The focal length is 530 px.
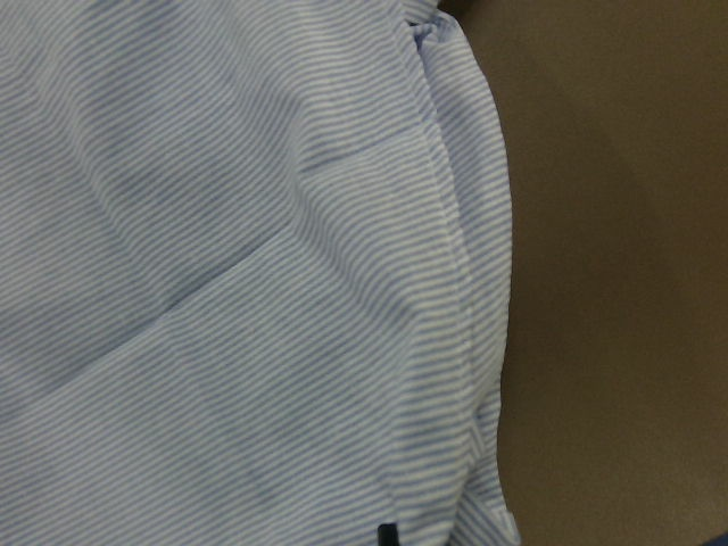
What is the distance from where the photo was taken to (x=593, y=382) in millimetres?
190

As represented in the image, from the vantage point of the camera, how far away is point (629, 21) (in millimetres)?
195

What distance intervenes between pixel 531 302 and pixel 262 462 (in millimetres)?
111

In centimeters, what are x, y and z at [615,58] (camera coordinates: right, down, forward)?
(9.3, -7.9, 19.5)

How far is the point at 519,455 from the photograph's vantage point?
0.624 ft

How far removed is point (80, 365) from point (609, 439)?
7.70 inches

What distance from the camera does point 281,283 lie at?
182mm

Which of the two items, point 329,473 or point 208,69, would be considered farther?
point 208,69

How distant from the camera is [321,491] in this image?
169 millimetres

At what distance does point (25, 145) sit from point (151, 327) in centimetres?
8.8

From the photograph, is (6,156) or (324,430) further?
(6,156)

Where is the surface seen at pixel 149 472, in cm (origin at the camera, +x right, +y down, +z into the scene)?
(-7.7, 7.2, 18.8)

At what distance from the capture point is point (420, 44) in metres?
0.187

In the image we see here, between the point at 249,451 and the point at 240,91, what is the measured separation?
12.8 centimetres

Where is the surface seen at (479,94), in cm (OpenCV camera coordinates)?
(3.9, -6.0, 17.9)

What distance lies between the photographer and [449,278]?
0.157 meters

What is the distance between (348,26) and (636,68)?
0.351ft

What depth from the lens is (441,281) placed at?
15.6 centimetres

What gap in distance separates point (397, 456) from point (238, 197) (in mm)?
107

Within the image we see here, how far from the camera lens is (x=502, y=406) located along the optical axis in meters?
0.191

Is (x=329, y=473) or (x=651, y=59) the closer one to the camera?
(x=329, y=473)
